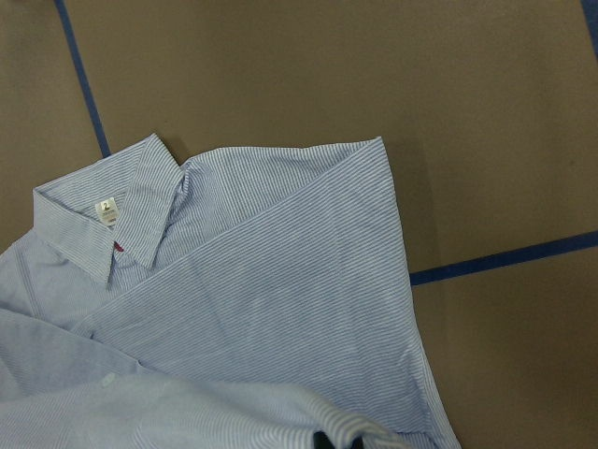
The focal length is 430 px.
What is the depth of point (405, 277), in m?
0.316
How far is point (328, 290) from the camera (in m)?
0.345
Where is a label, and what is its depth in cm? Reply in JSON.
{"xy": [106, 210], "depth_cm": 41.2}
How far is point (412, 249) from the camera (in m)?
0.323
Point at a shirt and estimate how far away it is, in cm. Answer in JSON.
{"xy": [258, 270], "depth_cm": 36.1}
